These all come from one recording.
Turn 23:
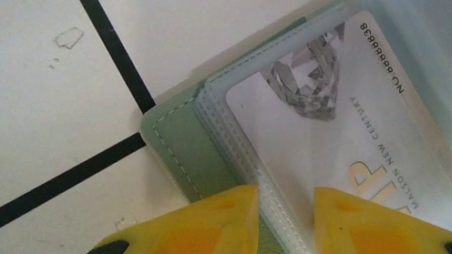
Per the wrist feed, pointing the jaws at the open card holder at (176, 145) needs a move up.
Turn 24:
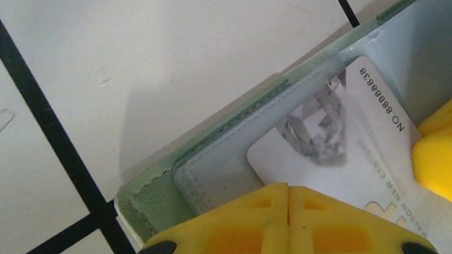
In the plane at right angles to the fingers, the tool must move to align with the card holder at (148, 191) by 1.3 inches to the left and 0.3 inches up.
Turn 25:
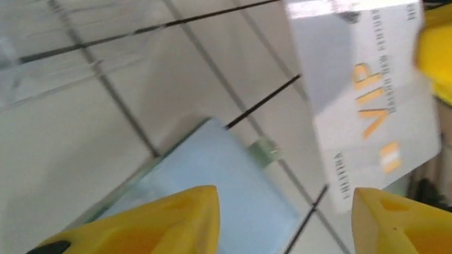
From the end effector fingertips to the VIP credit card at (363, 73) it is 2.0 inches.
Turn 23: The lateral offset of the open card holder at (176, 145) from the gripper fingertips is 1.1 inches to the left.
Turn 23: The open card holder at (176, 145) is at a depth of 3.6 inches.
